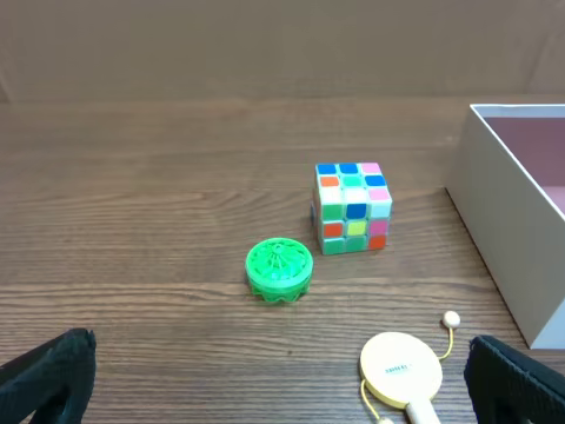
Input: open gripper how much for the green round toy at 279,258? Round it.
Output: About 5 centimeters.
Input: Give the depth of the colour cube at 350,192 relative to the camera. Round it.
Output: About 31 centimeters.
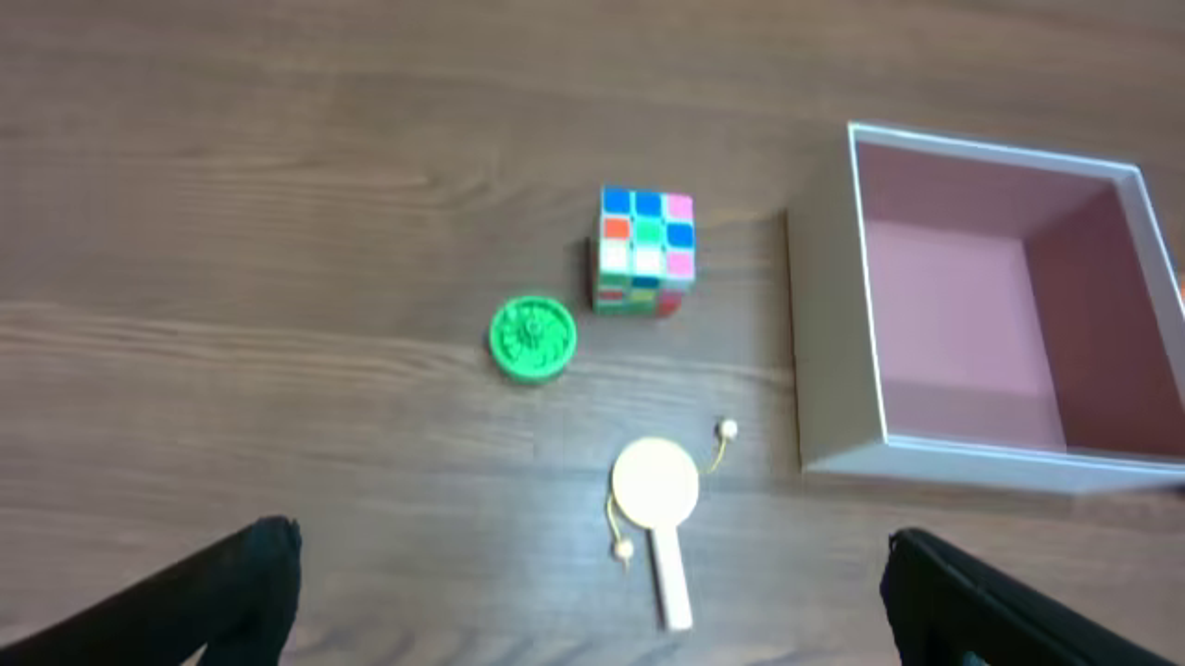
Input: open gripper how much for the colour cube at 643,248? Round it.
Output: About 6 centimeters.
Input: Give the depth of the green round toy at 532,326 relative to the camera. Round it.
Output: About 36 centimeters.
